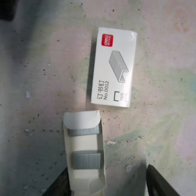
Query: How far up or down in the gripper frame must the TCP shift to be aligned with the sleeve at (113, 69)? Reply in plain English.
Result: 74mm up in the tool frame.
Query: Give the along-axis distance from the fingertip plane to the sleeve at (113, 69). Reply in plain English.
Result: About 23mm, forward only.
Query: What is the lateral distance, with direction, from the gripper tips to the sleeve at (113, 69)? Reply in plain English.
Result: About 4mm right.
